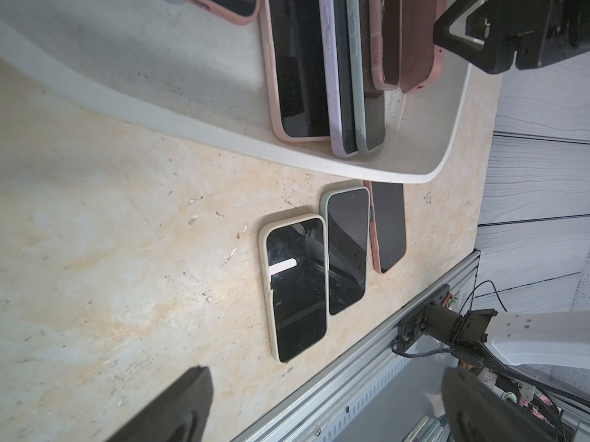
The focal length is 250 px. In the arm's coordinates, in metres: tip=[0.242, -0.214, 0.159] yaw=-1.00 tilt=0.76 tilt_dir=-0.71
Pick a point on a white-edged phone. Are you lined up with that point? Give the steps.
White-edged phone: pixel (292, 240)
Going straight down, the gripper lands at: (196, 262)
Gap right in the picture ≈ 0.086 m
Gap up in the picture ≈ 0.002 m
Picture right, in the arm's axes = (cos(yaw), sin(yaw)) = (cos(-1.00), sin(-1.00)) = (0.540, -0.841)
Picture up, in the arm's axes = (-sin(yaw), cos(yaw)) = (0.841, 0.540)
Move = gap right × picture right + gap up × picture up = 0.086 × (0.540, -0.841) + 0.002 × (0.841, 0.540) = (0.048, -0.071) m
New position = tip + move = (0.242, -0.214) + (0.048, -0.071) = (0.290, -0.285) m
Distance to move = √(0.048² + (-0.071)²) = 0.086 m
Lined up (within 0.02 m)? 0.086 ≥ 0.02, so no
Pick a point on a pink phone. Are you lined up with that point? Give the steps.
Pink phone: pixel (422, 56)
Going straight down, the gripper lands at: (196, 262)
Gap right in the picture ≈ 0.186 m
Gap up in the picture ≈ 0.157 m
Picture right, in the arm's axes = (cos(yaw), sin(yaw)) = (cos(-1.00), sin(-1.00)) = (0.540, -0.841)
Picture up, in the arm's axes = (-sin(yaw), cos(yaw)) = (0.841, 0.540)
Move = gap right × picture right + gap up × picture up = 0.186 × (0.540, -0.841) + 0.157 × (0.841, 0.540) = (0.232, -0.072) m
New position = tip + move = (0.242, -0.214) + (0.232, -0.072) = (0.474, -0.286) m
Distance to move = √(0.232² + (-0.072)²) = 0.243 m
Lined up (within 0.02 m)? 0.243 ≥ 0.02, so no
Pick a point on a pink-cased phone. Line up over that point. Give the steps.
Pink-cased phone: pixel (240, 22)
Going straight down, the gripper lands at: (196, 262)
Gap right in the picture ≈ 0.045 m
Gap up in the picture ≈ 0.160 m
Picture right, in the arm's axes = (cos(yaw), sin(yaw)) = (cos(-1.00), sin(-1.00)) = (0.540, -0.841)
Picture up, in the arm's axes = (-sin(yaw), cos(yaw)) = (0.841, 0.540)
Move = gap right × picture right + gap up × picture up = 0.045 × (0.540, -0.841) + 0.160 × (0.841, 0.540) = (0.159, 0.049) m
New position = tip + move = (0.242, -0.214) + (0.159, 0.049) = (0.401, -0.165) m
Distance to move = √(0.159² + 0.049²) = 0.166 m
Lined up before the move (within 0.02 m)? 0.166 ≥ 0.02, so no
